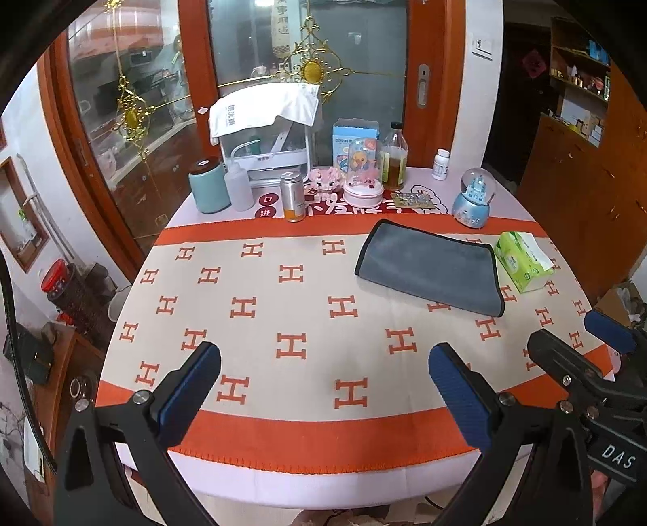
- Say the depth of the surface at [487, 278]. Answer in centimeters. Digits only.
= 43
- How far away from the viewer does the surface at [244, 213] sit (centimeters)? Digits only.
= 62
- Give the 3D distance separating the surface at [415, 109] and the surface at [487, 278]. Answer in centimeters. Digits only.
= 60
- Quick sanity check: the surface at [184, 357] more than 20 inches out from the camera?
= no
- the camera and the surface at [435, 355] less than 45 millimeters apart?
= no
